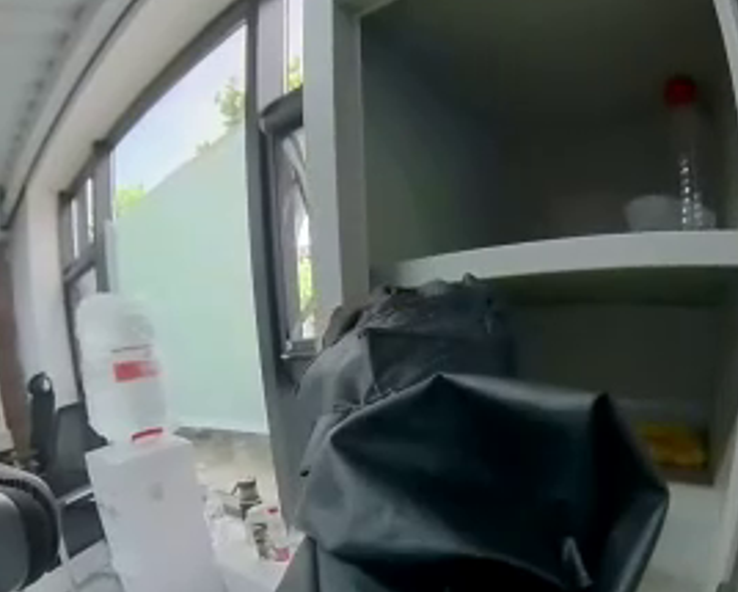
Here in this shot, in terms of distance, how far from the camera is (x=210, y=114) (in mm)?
1846

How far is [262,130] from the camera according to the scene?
1.469m

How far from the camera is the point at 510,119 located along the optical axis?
0.556 metres

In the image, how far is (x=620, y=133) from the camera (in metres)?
0.518

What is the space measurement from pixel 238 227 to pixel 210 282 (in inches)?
11.17

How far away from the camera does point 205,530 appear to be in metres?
1.206

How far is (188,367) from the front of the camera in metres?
1.921

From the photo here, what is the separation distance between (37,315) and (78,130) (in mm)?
1374

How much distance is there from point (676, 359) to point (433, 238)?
1.218 ft

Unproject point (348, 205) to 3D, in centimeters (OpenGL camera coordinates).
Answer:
(-1.5, 6.5, -31.2)

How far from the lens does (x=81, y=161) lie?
108.43 inches

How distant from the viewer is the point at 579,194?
21.57 inches

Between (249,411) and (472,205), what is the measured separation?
4.624ft

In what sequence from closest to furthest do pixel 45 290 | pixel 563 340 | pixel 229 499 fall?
pixel 563 340 < pixel 229 499 < pixel 45 290

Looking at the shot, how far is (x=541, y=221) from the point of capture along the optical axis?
580 millimetres

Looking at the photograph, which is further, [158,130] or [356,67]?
[158,130]

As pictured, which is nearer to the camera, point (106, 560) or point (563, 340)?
point (563, 340)

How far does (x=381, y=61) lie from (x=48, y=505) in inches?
14.79

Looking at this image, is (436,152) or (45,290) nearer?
(436,152)

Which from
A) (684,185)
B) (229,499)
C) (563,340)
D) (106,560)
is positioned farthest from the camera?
(106,560)

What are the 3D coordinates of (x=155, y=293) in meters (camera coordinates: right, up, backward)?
(-1.096, 0.060, -2.120)

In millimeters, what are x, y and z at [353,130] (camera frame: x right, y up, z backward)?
(-12, 123, -321)

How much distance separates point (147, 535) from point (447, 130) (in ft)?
4.391
